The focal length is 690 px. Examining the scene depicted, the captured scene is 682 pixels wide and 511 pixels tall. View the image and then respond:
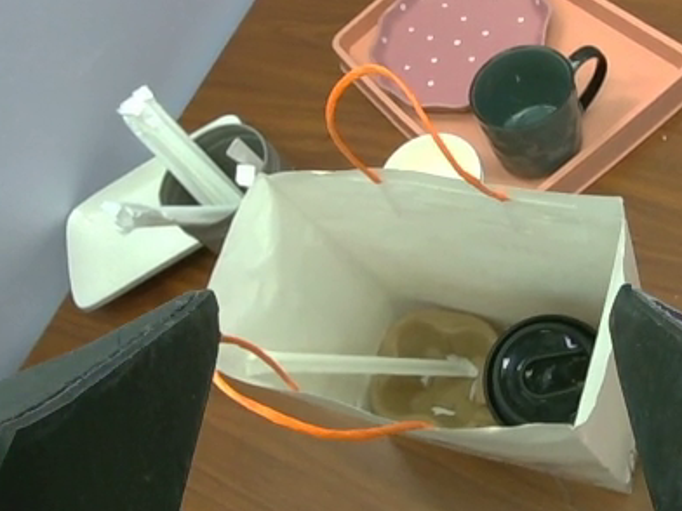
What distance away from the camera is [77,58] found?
0.81m

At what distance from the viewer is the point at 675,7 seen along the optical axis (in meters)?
0.65

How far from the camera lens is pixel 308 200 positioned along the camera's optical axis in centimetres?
42.5

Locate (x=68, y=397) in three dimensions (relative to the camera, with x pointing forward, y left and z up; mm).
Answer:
(94, 35, -18)

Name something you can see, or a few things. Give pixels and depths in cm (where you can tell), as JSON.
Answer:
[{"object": "wrapped straw", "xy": [373, 362], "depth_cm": 50.5}, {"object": "lid", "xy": [543, 371], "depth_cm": 43.3}, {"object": "straw holder", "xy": [218, 237]}]

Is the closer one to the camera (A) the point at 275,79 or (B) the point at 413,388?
(B) the point at 413,388

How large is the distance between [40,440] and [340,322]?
1.415 feet

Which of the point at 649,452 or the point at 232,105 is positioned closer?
the point at 649,452

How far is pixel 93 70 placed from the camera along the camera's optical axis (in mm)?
829

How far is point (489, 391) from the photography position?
45.3 cm

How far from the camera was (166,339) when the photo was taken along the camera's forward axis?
0.411 ft

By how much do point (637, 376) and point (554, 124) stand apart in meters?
0.46

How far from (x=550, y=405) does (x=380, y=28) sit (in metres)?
0.49

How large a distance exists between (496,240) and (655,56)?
0.35 meters

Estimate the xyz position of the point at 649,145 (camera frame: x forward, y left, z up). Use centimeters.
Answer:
(60.1, -28.6, 10.2)

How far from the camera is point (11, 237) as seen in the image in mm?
816

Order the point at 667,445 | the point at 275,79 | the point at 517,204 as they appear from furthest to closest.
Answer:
the point at 275,79 > the point at 517,204 > the point at 667,445

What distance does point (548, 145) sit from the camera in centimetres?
56.8
